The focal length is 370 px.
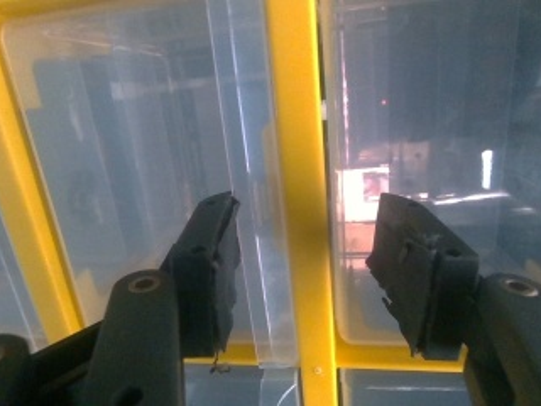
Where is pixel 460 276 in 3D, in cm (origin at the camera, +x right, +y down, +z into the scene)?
(3.5, 1.4, 6.8)

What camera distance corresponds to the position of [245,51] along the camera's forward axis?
0.09m

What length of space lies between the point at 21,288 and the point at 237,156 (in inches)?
3.97

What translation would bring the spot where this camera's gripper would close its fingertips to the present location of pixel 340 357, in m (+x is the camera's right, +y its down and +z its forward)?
(0.015, 0.047, 0.014)

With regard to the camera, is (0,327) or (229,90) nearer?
(229,90)

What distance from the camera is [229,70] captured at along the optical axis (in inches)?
3.20

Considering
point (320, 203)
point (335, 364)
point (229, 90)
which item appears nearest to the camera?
point (229, 90)

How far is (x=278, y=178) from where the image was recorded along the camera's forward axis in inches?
4.03

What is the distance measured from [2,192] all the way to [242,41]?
9.2cm

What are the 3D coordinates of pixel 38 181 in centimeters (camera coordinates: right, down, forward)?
(-7.7, -0.7, 12.0)

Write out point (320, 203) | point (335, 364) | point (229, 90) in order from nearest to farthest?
point (229, 90), point (320, 203), point (335, 364)

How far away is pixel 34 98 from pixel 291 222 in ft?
0.26

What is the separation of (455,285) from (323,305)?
0.168 ft

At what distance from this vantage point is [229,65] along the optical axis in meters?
0.08

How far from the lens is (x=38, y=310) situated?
0.13m

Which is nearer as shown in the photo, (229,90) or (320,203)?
(229,90)

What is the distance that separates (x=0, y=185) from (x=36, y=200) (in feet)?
0.04

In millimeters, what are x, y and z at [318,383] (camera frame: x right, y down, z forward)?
(16, 61, 124)

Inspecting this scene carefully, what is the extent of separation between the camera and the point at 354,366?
12.5cm

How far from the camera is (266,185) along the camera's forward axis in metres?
0.10

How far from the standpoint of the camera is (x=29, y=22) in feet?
0.30

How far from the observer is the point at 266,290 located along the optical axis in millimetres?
111

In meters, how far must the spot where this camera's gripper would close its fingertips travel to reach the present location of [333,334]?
0.04

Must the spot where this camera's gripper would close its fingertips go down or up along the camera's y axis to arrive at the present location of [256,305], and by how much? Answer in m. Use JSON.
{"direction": "down", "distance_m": 0.023}

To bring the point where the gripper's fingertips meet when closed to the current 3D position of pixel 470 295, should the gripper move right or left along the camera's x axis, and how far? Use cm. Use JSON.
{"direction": "right", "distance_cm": 2.9}

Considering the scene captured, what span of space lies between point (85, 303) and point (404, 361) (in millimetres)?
105
